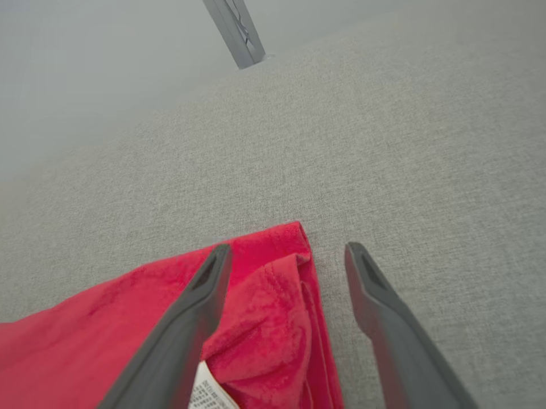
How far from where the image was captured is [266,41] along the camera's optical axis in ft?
2.025

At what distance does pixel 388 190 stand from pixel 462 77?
112 millimetres

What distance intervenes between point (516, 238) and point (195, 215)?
0.192m

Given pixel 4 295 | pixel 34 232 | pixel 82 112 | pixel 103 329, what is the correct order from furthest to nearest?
1. pixel 82 112
2. pixel 34 232
3. pixel 4 295
4. pixel 103 329

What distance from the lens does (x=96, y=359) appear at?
0.513 ft

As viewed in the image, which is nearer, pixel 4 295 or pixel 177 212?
pixel 177 212

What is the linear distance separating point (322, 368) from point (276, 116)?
20.1 cm

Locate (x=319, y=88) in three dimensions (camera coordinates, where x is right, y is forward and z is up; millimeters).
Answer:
(41, 253, 101)

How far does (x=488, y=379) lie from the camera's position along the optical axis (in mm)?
100

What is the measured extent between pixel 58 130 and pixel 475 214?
93.1 cm

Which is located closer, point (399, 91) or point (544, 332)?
point (544, 332)

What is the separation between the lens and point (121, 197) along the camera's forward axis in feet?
0.873

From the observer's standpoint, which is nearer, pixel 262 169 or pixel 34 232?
pixel 262 169

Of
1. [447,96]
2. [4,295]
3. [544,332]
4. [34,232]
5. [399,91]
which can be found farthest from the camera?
[34,232]

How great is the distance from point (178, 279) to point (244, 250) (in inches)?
1.77

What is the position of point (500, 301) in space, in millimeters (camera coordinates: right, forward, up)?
(98, 112, -42)

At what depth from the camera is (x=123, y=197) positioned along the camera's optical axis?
26.4cm

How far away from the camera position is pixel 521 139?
153 mm

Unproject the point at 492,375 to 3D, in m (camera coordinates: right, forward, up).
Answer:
(0.087, 0.100, -0.068)

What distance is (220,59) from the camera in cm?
63.1

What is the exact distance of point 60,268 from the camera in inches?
9.40

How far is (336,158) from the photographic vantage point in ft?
0.632

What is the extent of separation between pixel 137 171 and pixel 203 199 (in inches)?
4.25
